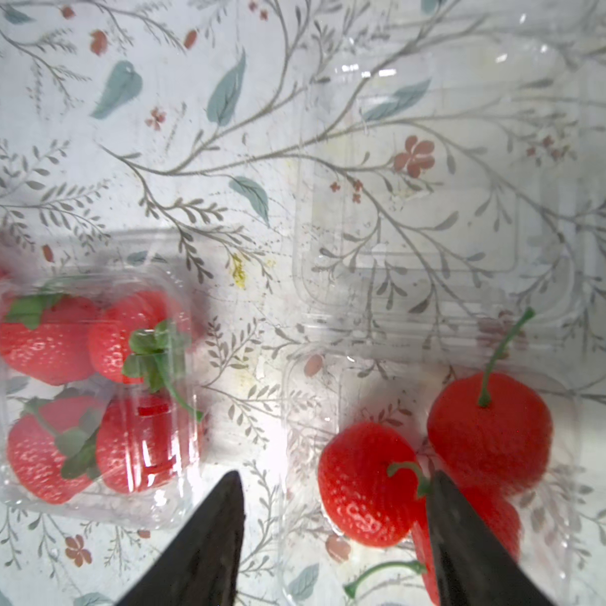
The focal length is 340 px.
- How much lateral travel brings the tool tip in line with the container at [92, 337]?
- Should be 3.9 inches left.
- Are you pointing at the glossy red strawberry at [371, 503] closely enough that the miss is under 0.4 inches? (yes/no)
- no
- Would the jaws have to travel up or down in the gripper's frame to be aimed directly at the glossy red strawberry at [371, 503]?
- Move down.
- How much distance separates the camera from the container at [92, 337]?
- About 5.4 inches from the camera.
